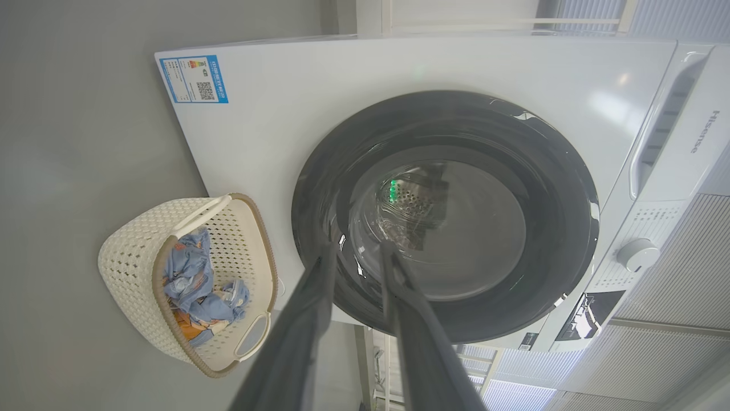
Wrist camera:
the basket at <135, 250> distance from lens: 35.0 centimeters.
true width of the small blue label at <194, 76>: 6.6 centimeters.
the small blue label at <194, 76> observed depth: 40.7 centimeters.
